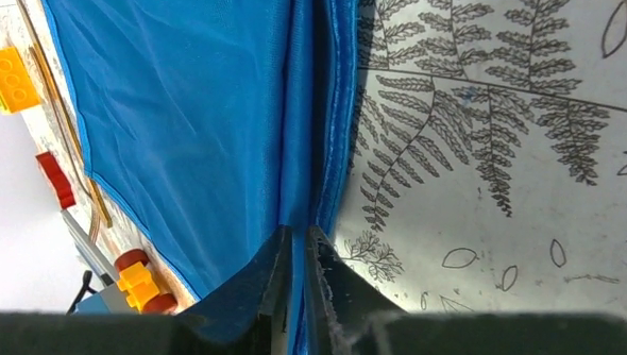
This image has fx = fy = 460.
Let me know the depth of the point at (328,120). 12.8cm
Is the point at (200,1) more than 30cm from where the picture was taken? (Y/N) N
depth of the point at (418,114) 10.8cm
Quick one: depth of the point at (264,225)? 15.8cm
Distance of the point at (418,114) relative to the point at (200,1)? 8.0cm
